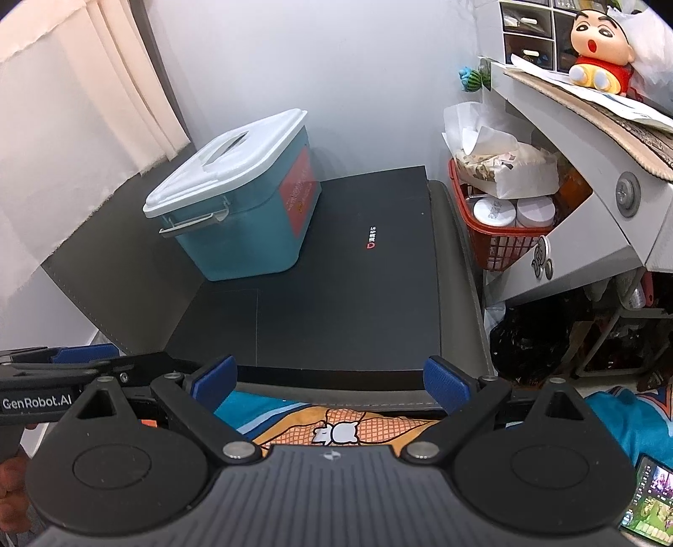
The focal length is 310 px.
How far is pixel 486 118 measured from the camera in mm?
396

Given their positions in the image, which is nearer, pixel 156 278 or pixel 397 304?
pixel 397 304

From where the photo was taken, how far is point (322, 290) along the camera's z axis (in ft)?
1.246

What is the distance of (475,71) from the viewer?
0.385 m

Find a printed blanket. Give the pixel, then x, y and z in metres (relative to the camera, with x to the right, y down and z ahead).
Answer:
[337,425], at (0.005, 0.127, 0.261)

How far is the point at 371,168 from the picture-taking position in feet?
2.003

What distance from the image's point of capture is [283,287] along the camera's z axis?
0.405 metres

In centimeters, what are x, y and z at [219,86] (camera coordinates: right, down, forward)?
(-23.8, -41.7, 53.3)

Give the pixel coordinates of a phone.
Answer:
(648, 505)

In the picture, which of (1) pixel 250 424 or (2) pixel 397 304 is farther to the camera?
(2) pixel 397 304

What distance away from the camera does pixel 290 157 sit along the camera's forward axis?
40.9 cm

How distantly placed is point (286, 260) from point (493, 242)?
10.49 inches

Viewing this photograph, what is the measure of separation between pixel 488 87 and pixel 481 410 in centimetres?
50.1

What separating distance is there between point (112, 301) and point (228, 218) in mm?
207

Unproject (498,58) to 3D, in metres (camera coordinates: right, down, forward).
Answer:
(0.224, -0.304, 0.292)

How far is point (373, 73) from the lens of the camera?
466 mm

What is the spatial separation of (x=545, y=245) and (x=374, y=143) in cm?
44.5

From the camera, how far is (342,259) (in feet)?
1.351

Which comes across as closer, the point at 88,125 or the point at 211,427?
the point at 211,427
